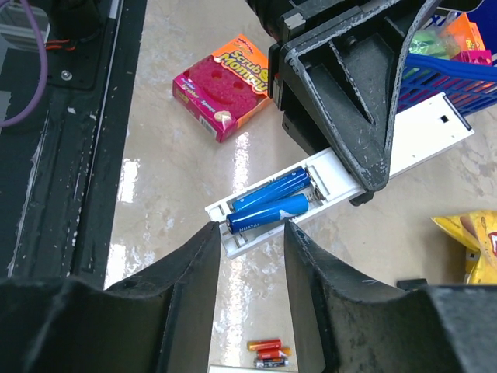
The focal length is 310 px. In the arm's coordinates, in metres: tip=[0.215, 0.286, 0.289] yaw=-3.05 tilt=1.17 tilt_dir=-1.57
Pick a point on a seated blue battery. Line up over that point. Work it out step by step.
Seated blue battery: at (283, 186)
Going straight down, the gripper lands at: (250, 229)
Error right in the image ≈ 0.017 m
Error up in the image ≈ 0.023 m
Image right, in the arm's axes = (cos(yaw), sin(yaw)) = (cos(-3.05), sin(-3.05)) = (-0.996, -0.091)
Image up, in the arm's axes = (-sin(yaw), cos(yaw)) = (0.091, -0.996)
Move = error right × image right + error up × image up = 0.017 × (-0.996, -0.091) + 0.023 × (0.091, -0.996) = (-0.015, -0.024) m
New position = tip + move = (0.215, 0.286) + (-0.015, -0.024) = (0.200, 0.262) m
Length of the move = √((-0.015)² + (-0.024)²) = 0.028 m
Lined up to begin with (within 0.02 m)? 0.028 ≥ 0.02, so no
